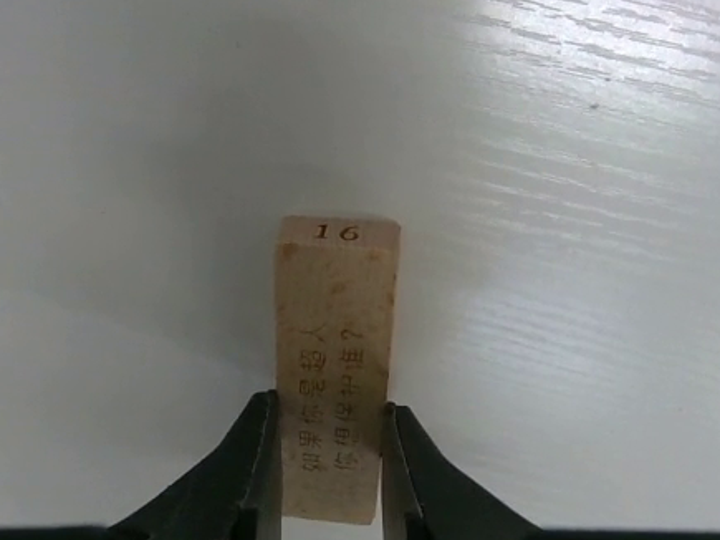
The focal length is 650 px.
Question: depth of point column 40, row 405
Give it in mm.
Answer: 164 mm

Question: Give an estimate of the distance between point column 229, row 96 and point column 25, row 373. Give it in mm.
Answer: 89 mm

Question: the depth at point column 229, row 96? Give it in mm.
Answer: 128 mm

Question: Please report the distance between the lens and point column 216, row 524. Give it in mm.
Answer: 74 mm

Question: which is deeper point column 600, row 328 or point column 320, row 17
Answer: point column 600, row 328

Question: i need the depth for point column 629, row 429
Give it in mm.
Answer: 159 mm

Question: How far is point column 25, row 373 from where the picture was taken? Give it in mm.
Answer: 159 mm

